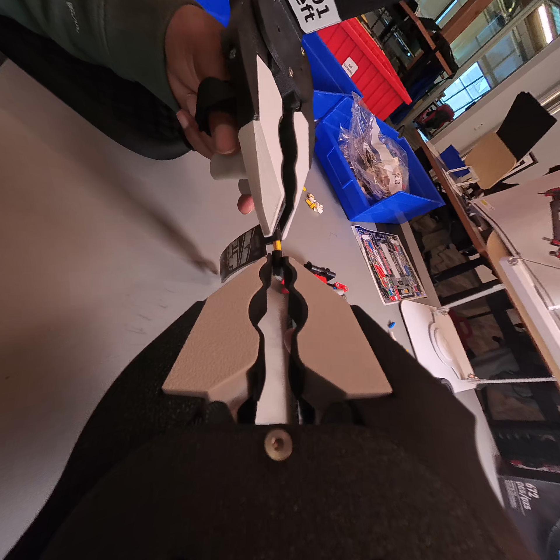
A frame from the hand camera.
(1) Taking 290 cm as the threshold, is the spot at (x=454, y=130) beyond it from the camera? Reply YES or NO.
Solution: YES.
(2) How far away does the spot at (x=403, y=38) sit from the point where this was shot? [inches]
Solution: 133.2
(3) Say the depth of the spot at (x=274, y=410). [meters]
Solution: 0.215
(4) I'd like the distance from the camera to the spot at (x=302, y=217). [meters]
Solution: 0.370
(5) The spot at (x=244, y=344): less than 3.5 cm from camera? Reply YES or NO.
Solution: NO.
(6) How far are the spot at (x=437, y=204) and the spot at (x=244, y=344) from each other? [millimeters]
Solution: 626
